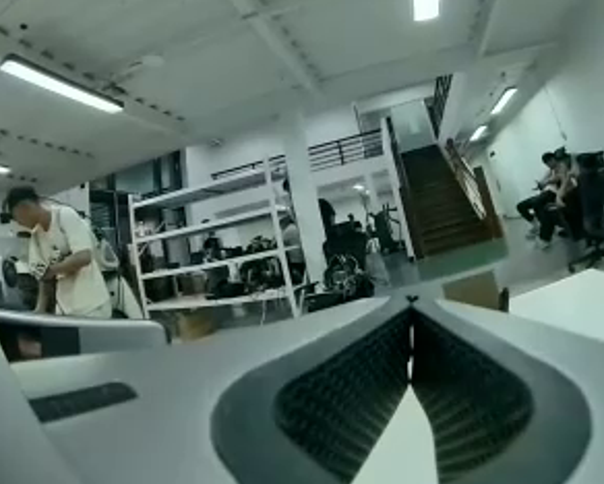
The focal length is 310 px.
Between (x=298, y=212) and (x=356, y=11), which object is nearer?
(x=356, y=11)

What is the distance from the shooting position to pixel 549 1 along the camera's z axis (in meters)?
1.824

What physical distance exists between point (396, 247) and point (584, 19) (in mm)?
3902

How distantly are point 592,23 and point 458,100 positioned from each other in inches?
80.36

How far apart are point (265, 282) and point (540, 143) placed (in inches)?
172.40

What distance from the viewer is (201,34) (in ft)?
7.401

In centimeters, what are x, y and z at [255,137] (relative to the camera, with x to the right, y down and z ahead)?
(-77.3, -156.7, 481.5)

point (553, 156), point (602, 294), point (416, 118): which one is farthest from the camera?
point (416, 118)

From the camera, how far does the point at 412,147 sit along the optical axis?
13.889 feet

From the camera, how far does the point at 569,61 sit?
234.7cm

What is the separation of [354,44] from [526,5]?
1.914m

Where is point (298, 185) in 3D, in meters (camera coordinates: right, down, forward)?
(-0.049, -0.639, 3.636)

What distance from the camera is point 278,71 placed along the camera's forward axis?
315.2 centimetres

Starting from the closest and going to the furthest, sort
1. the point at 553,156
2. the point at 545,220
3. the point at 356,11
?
the point at 356,11 < the point at 545,220 < the point at 553,156

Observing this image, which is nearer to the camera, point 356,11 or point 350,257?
point 356,11

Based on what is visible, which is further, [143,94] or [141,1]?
[143,94]

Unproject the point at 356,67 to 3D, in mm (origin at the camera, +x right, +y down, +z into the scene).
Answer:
(545, -1999, 3209)

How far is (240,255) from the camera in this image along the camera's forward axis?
361.3cm

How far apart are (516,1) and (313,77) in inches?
93.65

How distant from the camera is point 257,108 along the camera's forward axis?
3.743 meters

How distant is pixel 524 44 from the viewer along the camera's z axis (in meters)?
2.624

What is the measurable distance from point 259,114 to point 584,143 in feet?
13.777

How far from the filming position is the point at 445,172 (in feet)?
13.267
